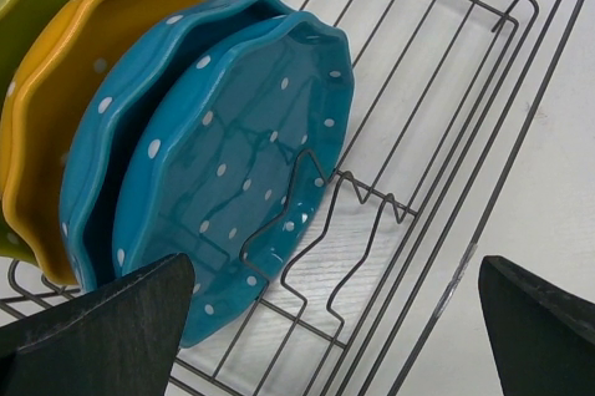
- Operator question: is the teal plate @ [265, 99] on the right of the gripper? Return JSON.
- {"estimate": false}
- How far ahead, along the approach direction, is the orange-yellow plate @ [66, 64] from the gripper fingers? (Unit: mm) Roughly is fine. Return JSON.
- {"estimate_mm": 87}
- Report the depth value at the teal plate @ [265, 99]. (Unit: mm) Roughly is fine. Return JSON.
- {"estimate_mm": 256}
- am I lined up on the orange-yellow plate @ [66, 64] to within 50 mm
Return JSON.
- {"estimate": false}
